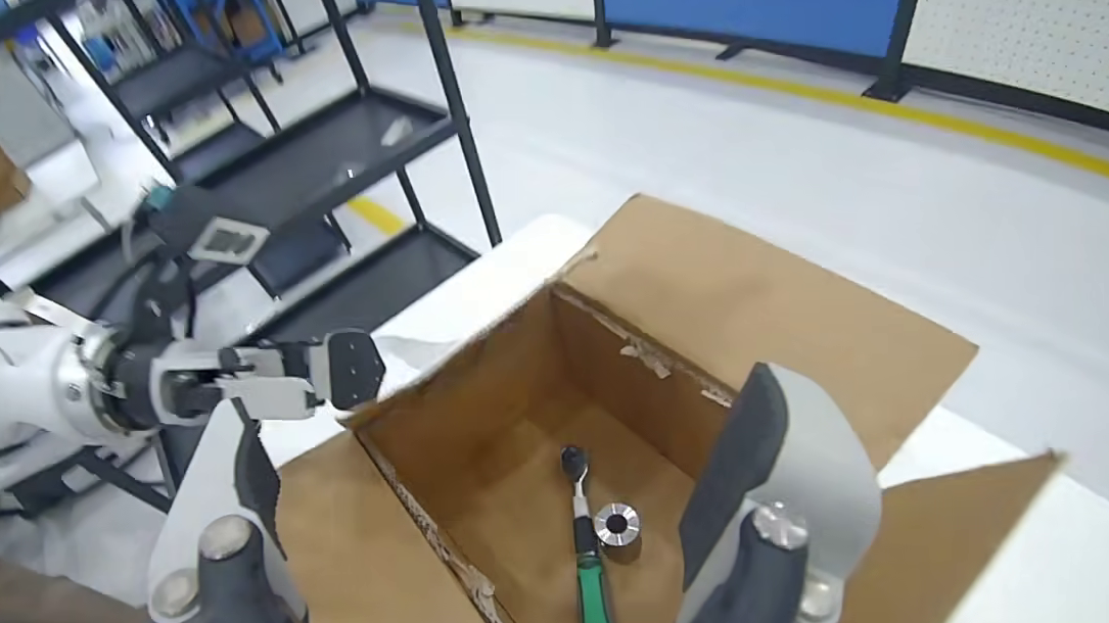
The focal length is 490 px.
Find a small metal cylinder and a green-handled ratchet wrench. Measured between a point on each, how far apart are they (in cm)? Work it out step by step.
Small metal cylinder: pixel (615, 523), depth ≈ 45.1 cm
Green-handled ratchet wrench: pixel (593, 602), depth ≈ 41.0 cm
Gap across the image ≈ 5.8 cm
Depth gap = 45.1 - 41.0 = 4.1 cm
Distance = sqrt(gap across the image^2 + depth gap^2) = sqrt(5.8^2 + 4.1^2) = 7.1 cm
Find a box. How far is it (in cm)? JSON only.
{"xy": [630, 358], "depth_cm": 43.5}
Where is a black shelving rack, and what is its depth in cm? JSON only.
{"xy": [288, 179], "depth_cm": 75.8}
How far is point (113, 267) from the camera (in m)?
0.73
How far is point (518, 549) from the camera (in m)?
0.46
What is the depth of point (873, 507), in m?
0.07
